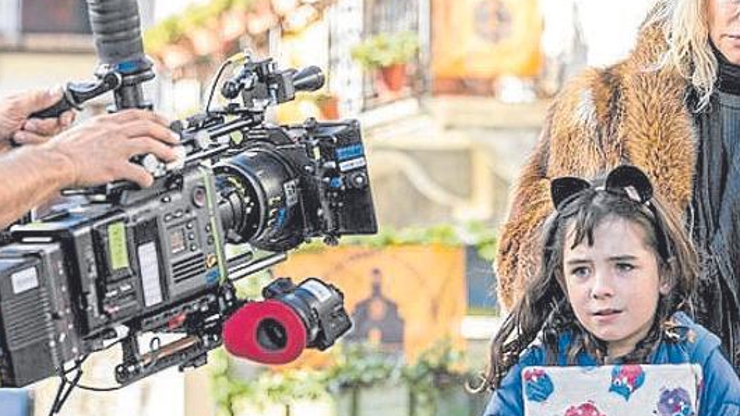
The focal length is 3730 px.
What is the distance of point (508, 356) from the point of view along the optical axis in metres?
6.23

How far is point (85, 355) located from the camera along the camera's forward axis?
16.9ft

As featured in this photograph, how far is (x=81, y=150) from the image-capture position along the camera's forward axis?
496cm

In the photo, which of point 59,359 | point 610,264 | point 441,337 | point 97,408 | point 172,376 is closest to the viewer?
point 59,359

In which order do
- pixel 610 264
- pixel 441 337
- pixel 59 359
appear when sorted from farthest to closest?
pixel 441 337, pixel 610 264, pixel 59 359

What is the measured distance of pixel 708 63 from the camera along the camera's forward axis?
267 inches

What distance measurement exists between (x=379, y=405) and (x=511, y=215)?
786 cm

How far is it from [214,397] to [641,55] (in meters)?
8.42

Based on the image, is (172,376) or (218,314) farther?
(172,376)

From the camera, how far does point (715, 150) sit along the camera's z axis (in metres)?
6.81

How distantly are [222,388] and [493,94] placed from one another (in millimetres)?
5759

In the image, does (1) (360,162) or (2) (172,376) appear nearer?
(1) (360,162)

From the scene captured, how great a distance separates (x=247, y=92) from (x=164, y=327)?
691 millimetres

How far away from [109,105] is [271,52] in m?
18.8

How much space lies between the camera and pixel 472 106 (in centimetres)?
2070

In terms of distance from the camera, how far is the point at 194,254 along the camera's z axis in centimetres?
540

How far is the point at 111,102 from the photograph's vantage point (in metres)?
5.83

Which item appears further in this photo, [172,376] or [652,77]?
[172,376]

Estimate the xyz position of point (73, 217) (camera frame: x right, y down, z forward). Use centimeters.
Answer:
(-41, 1, 519)

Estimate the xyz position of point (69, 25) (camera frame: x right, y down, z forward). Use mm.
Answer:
(-3582, -2170, 44421)

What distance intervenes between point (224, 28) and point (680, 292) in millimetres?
20226

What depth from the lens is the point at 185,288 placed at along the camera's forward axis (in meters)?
5.37

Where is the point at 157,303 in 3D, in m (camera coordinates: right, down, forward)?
(-0.30, 0.14, 5.30)
